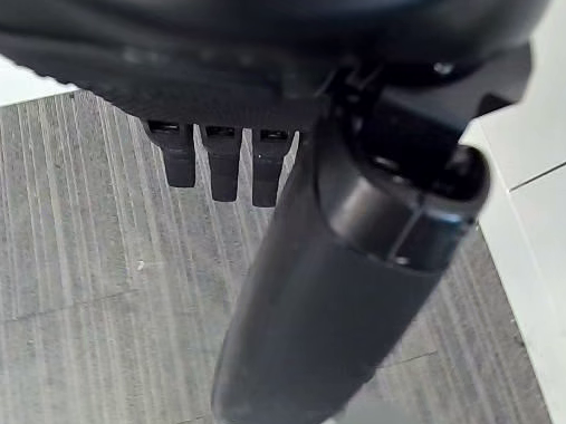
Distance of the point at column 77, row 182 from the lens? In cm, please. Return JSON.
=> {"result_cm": 64.5}
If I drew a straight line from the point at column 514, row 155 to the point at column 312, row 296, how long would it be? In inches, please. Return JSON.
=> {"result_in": 24.0}
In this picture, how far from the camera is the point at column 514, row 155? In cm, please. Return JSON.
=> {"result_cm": 54.4}
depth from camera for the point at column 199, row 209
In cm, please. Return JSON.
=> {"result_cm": 64.6}
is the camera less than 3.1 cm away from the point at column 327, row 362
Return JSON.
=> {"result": false}
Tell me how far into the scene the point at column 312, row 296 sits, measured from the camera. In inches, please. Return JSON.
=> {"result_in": 2.5}
